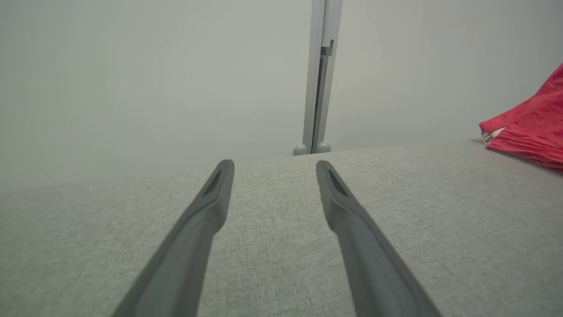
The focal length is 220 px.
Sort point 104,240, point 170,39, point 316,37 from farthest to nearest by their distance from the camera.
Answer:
point 316,37
point 170,39
point 104,240

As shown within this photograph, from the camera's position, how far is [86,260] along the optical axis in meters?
0.14

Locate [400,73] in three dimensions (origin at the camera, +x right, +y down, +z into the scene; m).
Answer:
(0.329, -0.220, 0.588)

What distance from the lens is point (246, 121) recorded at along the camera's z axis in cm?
55.2

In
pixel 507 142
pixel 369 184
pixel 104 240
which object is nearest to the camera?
pixel 104 240

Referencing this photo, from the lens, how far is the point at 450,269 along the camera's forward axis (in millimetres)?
131

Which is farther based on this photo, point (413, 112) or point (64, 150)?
point (413, 112)

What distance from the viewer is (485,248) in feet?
0.48

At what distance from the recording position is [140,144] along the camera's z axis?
1.695 ft

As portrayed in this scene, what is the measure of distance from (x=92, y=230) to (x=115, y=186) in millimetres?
76

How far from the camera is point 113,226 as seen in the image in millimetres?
172

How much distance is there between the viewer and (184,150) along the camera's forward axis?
550 millimetres

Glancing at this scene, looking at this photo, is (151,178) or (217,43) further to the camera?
(217,43)

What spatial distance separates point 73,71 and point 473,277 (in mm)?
663

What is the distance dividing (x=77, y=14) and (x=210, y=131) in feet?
1.10

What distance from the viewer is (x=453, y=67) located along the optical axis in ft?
2.02

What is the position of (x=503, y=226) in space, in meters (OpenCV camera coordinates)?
(0.177, 0.059, 0.163)

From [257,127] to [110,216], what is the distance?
1.352 ft

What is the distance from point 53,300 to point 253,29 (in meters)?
0.50

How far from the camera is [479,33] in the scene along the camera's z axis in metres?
0.58

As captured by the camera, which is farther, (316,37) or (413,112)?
(413,112)

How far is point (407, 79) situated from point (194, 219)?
0.70 m

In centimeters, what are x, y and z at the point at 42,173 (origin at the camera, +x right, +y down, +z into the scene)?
(-58.4, 5.1, 49.4)
